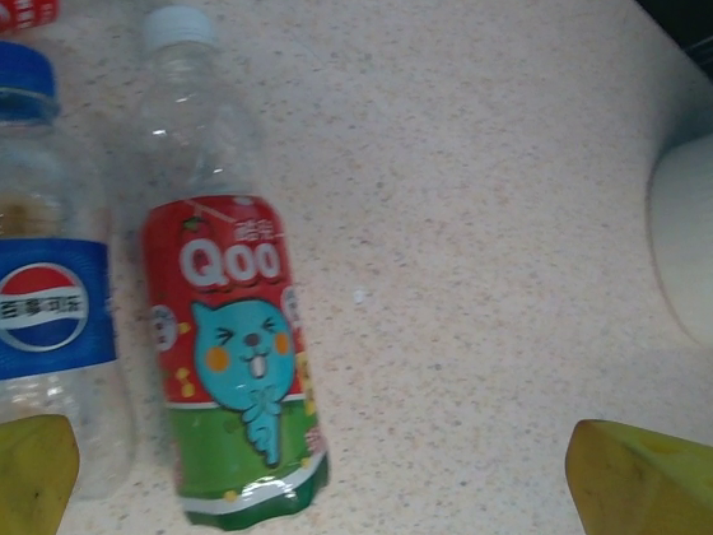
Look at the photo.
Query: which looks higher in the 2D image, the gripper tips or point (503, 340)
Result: In the 2D image, point (503, 340) appears higher than the gripper tips.
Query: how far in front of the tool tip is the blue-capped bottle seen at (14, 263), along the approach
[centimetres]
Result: 6.2cm forward.
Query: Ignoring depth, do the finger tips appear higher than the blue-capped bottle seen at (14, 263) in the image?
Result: No.
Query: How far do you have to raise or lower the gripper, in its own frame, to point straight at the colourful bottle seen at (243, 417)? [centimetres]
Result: The gripper's vertical error to the colourful bottle seen at (243, 417), expressed in its own frame, is 5.7cm down.
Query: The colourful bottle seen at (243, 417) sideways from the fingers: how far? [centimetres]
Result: About 2.7cm left, I think.
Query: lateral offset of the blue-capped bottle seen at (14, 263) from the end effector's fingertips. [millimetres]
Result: Roughly 92mm left for the blue-capped bottle seen at (14, 263).
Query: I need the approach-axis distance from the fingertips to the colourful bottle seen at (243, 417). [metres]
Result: 0.065m.
